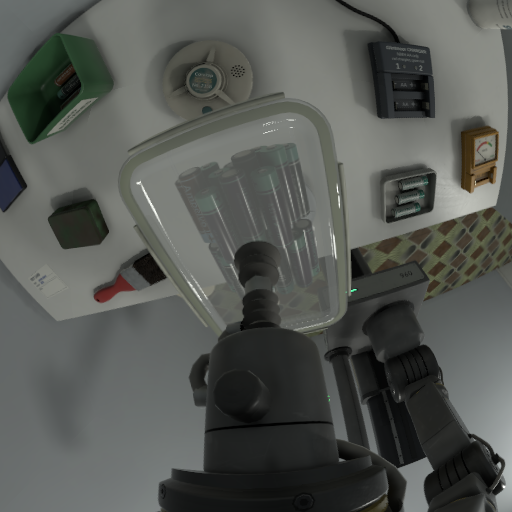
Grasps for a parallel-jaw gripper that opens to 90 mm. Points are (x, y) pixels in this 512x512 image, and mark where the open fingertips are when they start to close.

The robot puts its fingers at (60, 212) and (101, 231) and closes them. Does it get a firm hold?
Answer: No

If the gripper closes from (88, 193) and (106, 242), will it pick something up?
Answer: Yes

